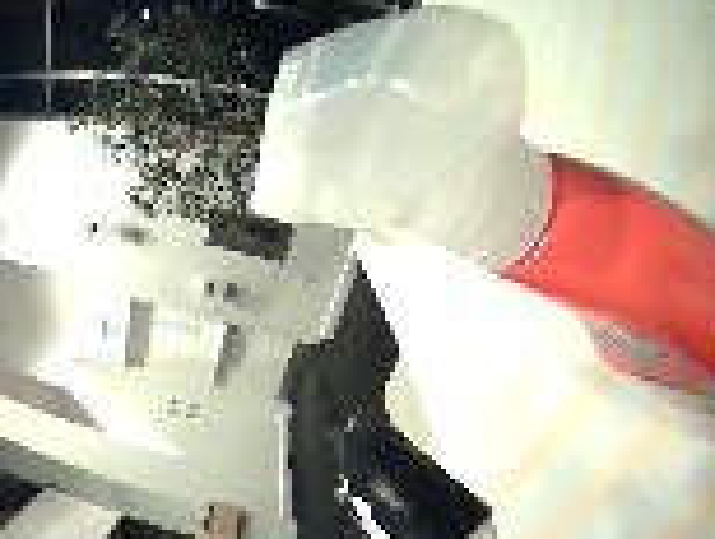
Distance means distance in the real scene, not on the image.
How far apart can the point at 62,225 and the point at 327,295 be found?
8.901 ft

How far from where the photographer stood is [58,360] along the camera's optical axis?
9.817 feet

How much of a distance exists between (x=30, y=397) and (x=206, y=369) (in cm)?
257.0

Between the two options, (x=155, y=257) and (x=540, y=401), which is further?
(x=155, y=257)

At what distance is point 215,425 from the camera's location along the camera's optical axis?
3.43 m

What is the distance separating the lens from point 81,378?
122.79 inches

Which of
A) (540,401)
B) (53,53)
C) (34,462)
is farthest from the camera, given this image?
(53,53)

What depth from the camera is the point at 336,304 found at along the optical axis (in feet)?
11.29

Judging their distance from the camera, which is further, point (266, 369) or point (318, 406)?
point (266, 369)

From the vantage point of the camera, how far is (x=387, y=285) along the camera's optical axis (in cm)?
75.0

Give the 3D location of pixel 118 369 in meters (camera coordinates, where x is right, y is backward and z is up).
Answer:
(-2.646, -3.228, -1.071)

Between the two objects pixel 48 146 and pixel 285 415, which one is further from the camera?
pixel 285 415

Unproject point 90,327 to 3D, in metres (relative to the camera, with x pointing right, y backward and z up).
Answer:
(-2.819, -3.016, -0.530)

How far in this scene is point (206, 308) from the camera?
3.20 meters

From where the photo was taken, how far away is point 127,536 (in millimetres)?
2867

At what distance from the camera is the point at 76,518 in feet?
8.70

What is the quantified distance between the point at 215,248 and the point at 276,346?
4.008 ft

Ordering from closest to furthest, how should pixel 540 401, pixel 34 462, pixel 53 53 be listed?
pixel 540 401 → pixel 34 462 → pixel 53 53

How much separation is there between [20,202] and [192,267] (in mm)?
1959

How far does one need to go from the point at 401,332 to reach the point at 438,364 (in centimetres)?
14.5

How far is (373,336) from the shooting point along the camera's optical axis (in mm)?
2439

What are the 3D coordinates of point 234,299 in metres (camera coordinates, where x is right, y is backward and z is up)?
(-1.152, -3.240, -0.267)

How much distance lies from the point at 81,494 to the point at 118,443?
63.2cm
